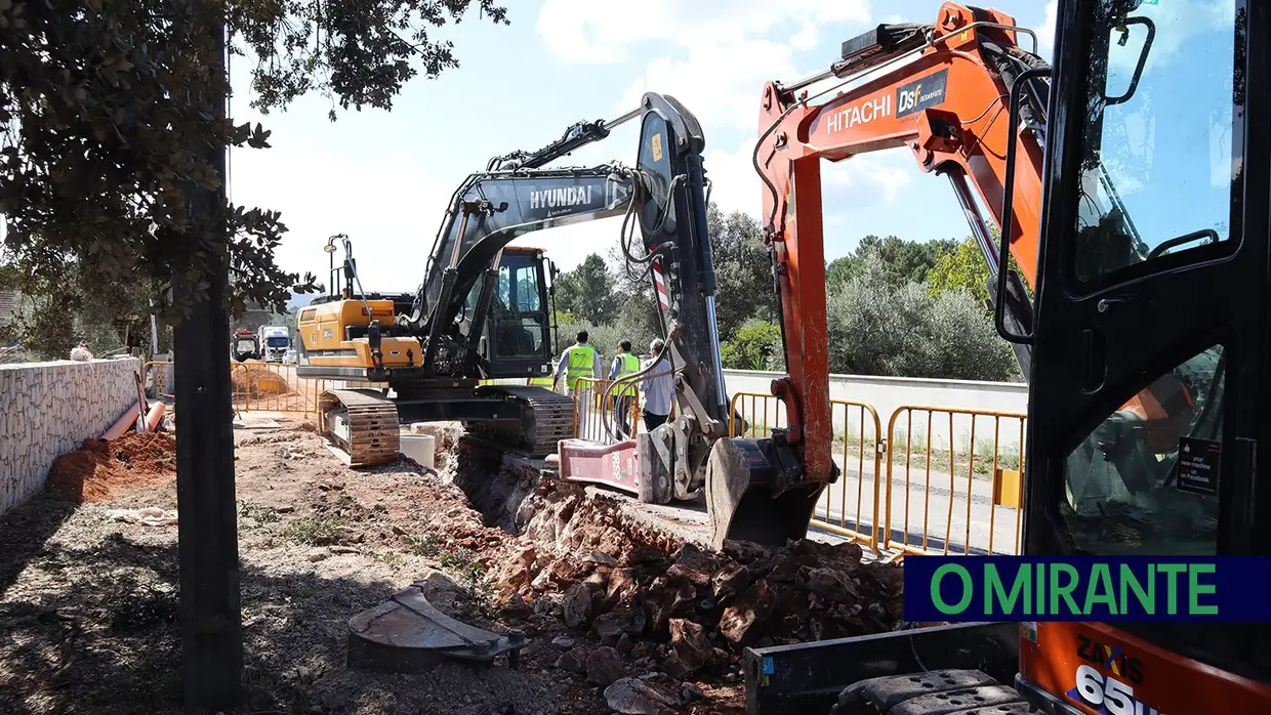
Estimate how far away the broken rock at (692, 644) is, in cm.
515.6
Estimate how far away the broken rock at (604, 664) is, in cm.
506.4
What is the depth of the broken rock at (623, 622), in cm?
560.2
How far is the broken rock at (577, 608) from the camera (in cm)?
587.1
